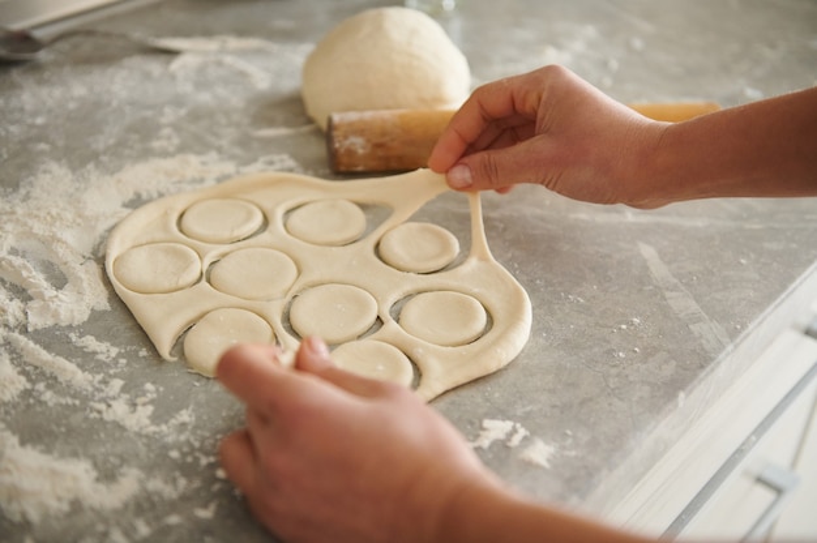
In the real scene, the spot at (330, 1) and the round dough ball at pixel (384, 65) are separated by 12.8 in, point to point.
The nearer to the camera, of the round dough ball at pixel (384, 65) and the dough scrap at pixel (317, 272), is the dough scrap.
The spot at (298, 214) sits 39.8 in from the camera.
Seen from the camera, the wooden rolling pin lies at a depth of 41.6 in.
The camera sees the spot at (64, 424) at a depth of 32.8 in.
